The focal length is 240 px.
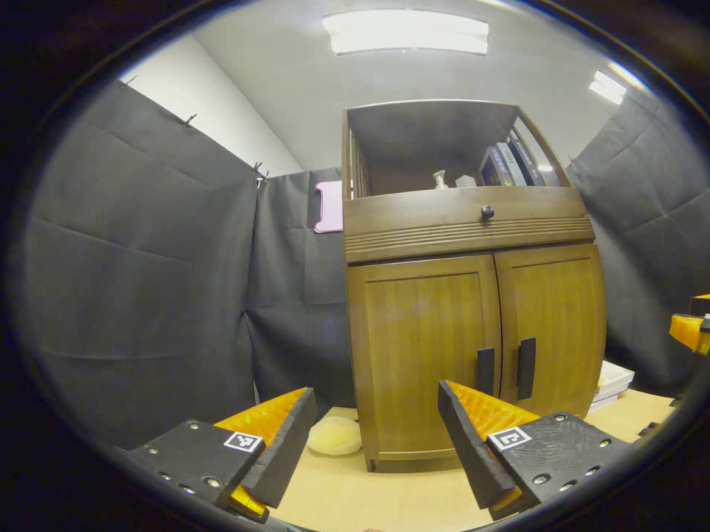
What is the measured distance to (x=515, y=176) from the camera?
536 mm

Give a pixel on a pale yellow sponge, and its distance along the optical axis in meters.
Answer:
[336, 437], 0.513 meters

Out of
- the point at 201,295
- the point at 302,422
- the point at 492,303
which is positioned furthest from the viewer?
the point at 201,295

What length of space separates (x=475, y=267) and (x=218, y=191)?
1.034 meters

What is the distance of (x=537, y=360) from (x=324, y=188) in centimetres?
107.6

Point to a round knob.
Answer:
(487, 211)

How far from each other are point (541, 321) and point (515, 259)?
13.9cm

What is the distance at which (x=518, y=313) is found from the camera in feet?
1.089

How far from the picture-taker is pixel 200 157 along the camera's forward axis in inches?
29.81

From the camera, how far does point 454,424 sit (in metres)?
0.093

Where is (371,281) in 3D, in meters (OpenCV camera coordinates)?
(0.030, 0.031, 0.426)

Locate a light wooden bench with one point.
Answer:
(374,495)

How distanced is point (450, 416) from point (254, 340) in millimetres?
1011

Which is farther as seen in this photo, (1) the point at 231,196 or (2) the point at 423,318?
(1) the point at 231,196

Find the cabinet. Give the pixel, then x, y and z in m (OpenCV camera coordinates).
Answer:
[470, 295], at (0.200, 0.060, 0.375)

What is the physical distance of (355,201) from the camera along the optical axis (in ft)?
1.577

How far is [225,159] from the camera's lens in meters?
0.919

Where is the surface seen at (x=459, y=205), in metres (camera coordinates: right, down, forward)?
(0.202, -0.137, 0.415)

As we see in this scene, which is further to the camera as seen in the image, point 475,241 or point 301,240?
point 301,240

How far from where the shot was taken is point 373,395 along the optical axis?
1.262 feet

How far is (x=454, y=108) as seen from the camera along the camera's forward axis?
54.9 cm
